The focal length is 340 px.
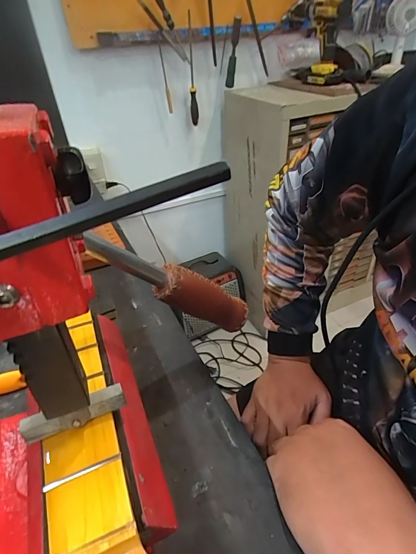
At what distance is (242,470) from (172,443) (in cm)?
6.4

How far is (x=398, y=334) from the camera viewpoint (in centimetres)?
31.1

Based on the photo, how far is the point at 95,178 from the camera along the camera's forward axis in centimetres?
108.8

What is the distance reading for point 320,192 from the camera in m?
0.388

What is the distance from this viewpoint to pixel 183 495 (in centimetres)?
26.6

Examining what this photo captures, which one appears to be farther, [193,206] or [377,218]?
[193,206]

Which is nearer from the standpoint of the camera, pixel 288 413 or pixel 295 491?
pixel 295 491

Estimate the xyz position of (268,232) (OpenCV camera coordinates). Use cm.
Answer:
(9.0, -6.6, 50.6)

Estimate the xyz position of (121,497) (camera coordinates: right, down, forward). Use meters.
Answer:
(-0.047, 0.121, 0.187)

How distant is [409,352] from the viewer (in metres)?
0.303

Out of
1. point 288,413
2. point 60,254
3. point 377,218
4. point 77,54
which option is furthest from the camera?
point 77,54

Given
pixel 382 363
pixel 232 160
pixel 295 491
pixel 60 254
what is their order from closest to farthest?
1. pixel 60 254
2. pixel 295 491
3. pixel 382 363
4. pixel 232 160

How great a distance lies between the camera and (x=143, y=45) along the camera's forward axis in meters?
0.985

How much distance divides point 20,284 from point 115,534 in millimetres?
138

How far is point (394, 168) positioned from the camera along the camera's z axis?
0.848ft

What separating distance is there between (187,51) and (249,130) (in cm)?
28.8

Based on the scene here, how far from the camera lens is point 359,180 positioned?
0.311 metres

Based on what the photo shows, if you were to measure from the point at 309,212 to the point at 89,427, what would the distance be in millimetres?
339

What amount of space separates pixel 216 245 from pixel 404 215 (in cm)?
137.1

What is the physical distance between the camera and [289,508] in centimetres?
23.8

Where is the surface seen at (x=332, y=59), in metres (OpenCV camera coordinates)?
(0.356, -0.618, 0.968)

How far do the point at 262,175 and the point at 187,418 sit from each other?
0.935m

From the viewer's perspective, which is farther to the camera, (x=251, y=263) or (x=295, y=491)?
(x=251, y=263)
